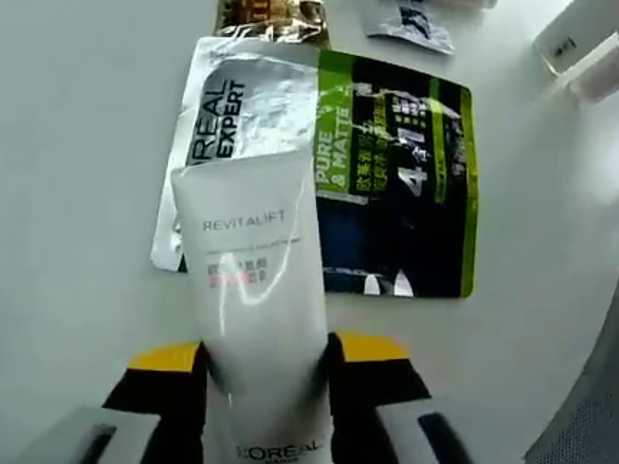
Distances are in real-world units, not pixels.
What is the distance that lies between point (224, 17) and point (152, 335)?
6.70 inches

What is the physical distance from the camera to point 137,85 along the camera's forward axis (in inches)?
4.85

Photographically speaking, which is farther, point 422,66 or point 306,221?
point 422,66

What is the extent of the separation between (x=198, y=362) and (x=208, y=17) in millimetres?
172

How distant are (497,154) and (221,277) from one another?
0.550ft

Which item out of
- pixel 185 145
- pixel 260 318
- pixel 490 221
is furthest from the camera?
pixel 490 221

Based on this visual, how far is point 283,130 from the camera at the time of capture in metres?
0.130

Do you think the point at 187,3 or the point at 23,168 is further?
the point at 187,3

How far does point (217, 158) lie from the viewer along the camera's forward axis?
125 millimetres

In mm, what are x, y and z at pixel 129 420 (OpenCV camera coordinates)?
(-42, 51, 57)

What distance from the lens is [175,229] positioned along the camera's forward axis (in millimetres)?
122

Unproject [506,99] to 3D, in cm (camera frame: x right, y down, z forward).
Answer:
(14.1, -8.3, 16.2)

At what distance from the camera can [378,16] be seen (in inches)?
5.81

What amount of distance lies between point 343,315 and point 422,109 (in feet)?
0.365

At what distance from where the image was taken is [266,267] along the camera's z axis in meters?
0.103

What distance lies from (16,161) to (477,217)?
0.860 ft

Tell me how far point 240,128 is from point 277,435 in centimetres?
13.3

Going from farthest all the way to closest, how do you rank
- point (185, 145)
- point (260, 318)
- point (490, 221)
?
1. point (490, 221)
2. point (185, 145)
3. point (260, 318)

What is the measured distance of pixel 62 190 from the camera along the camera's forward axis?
0.113 metres

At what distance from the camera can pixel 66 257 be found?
0.368 ft

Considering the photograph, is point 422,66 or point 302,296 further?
point 422,66

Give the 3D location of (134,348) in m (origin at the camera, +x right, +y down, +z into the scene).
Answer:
(-0.078, 0.057, 0.116)

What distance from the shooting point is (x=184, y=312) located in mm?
121
